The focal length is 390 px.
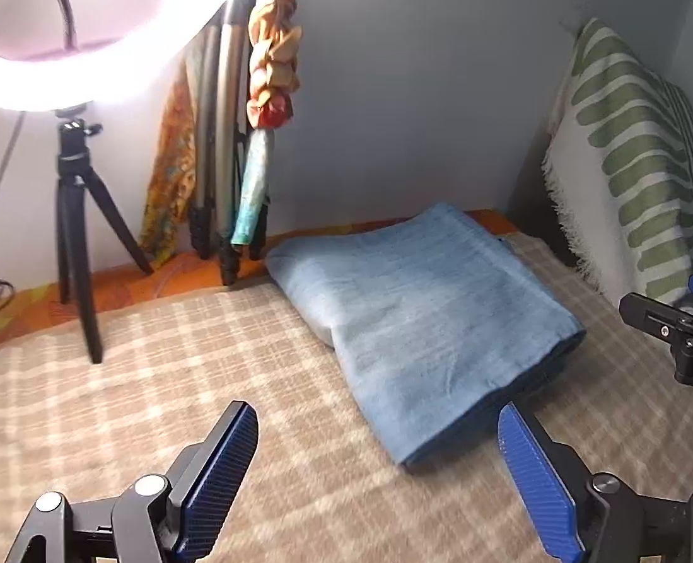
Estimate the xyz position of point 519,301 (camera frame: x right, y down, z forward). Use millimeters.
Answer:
(177, 19, 370)

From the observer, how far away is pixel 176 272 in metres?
0.397

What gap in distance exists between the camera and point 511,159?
1.962 feet

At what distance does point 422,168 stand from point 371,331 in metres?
0.295

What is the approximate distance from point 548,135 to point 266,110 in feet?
1.661

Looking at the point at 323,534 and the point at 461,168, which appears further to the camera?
the point at 461,168

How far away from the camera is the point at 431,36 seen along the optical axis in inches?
15.27

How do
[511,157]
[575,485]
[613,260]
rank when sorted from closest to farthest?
1. [575,485]
2. [613,260]
3. [511,157]

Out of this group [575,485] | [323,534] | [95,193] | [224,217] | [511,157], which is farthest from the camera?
[511,157]

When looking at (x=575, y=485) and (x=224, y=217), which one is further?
(x=224, y=217)

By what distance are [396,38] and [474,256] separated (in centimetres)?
26.7

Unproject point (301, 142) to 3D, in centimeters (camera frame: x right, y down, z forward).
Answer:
(-5.3, -15.6, 41.6)

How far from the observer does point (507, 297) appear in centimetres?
37.6

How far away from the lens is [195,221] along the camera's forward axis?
0.390 meters

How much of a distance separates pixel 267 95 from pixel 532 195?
1.689 ft

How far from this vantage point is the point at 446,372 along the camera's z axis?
0.308m

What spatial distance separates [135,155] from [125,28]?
14.6 centimetres

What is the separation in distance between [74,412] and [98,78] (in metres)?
0.255

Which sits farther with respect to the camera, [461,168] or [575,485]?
[461,168]

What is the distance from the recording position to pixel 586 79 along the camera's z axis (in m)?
0.469

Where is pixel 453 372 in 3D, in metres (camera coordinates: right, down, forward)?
(0.088, 0.075, 0.309)

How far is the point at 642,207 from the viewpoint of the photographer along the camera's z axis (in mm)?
461

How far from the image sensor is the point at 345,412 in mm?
302
